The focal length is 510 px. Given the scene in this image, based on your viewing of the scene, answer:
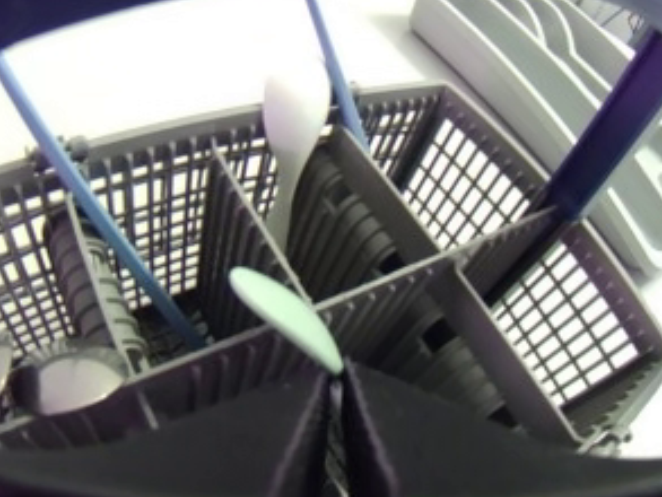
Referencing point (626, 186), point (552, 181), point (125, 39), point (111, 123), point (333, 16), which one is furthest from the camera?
point (333, 16)

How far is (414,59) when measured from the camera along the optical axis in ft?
1.477

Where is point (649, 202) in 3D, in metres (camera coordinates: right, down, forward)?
(0.278, -0.041, 0.385)

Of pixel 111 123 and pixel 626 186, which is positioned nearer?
pixel 111 123

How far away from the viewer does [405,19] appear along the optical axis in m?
0.503

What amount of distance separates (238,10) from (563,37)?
15.09 inches

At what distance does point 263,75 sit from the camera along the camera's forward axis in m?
0.373

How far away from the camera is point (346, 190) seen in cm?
18.9

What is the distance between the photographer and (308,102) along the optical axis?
0.164 m

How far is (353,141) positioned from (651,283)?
1.039 ft

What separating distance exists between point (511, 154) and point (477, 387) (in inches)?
3.48

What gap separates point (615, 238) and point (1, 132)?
0.445 m

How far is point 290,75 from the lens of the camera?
16.2 cm

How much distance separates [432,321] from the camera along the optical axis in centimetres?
17.2

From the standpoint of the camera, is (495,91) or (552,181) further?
(495,91)

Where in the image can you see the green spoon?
(285, 317)

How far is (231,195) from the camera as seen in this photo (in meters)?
0.168

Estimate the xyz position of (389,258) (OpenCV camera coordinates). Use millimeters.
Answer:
(21, 4, 180)
